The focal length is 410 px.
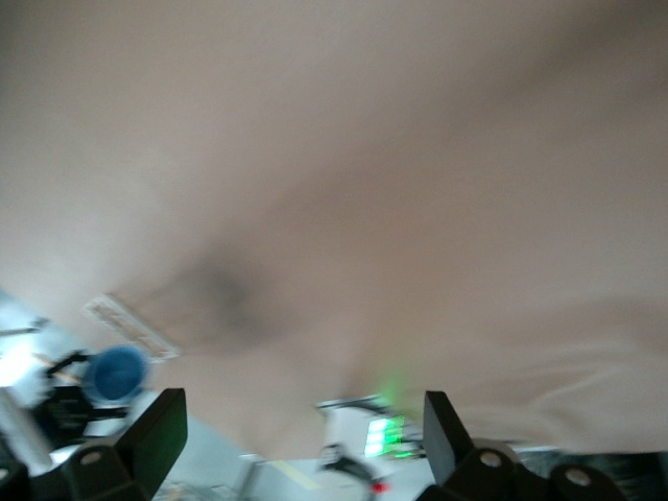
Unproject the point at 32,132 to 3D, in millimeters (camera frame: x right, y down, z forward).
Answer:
(-503, -199, 662)

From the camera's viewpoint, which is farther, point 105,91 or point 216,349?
point 216,349

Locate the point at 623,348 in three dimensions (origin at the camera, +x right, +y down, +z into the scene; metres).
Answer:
(0.409, 0.137, 0.570)

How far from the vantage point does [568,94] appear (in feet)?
1.245

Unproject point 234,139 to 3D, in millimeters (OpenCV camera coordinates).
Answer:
(-138, -152, 544)

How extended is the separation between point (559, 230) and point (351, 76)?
0.989ft

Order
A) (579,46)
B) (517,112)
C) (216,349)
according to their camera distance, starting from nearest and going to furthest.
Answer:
(579,46)
(517,112)
(216,349)

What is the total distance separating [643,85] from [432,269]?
1.044ft

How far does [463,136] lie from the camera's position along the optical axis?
439 millimetres

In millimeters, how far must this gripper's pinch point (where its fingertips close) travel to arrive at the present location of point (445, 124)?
361

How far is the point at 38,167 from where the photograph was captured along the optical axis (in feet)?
2.369

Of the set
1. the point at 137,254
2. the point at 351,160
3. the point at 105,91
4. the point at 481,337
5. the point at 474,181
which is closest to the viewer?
the point at 474,181

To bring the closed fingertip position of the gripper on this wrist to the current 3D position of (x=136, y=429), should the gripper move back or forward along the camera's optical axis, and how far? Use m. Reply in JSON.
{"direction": "back", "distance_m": 0.040}

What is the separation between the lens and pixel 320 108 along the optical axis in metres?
0.471

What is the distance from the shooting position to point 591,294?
525mm

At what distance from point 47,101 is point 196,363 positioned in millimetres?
703

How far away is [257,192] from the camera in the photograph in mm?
595

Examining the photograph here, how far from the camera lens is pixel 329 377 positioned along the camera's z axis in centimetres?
89.4

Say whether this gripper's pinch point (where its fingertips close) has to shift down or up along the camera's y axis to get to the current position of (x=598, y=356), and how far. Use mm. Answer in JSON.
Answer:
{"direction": "down", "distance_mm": 96}

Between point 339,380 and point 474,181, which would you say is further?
point 339,380

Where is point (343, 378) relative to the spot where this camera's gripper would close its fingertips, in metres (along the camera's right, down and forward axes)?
(0.027, 0.215, 0.714)

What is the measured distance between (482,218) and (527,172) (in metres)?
0.079

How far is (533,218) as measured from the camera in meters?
0.479

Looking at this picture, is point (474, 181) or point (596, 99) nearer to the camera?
point (596, 99)

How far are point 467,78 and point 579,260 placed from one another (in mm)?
268

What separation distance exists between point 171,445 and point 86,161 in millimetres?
674

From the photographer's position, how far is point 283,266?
0.689 meters
